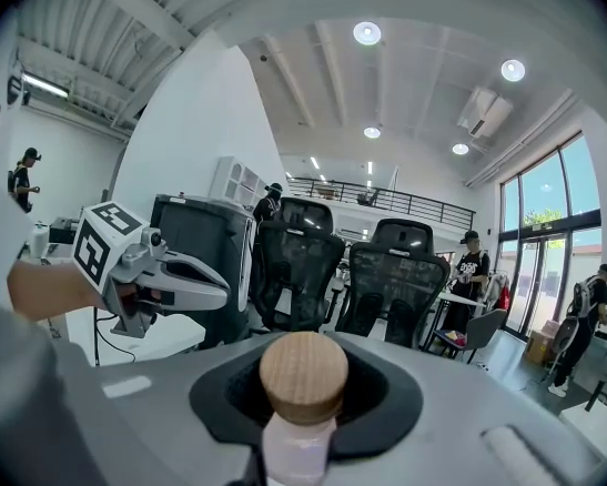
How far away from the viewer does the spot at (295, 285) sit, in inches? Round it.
Its depth is about 37 inches.
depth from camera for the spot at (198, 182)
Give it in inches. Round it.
Depth: 75 inches.
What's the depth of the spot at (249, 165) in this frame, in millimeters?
Estimated at 2758 millimeters.
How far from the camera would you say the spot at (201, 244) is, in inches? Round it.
About 34 inches from the camera.
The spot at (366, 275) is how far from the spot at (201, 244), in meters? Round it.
Estimated: 0.93 meters.
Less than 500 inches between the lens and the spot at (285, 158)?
yep
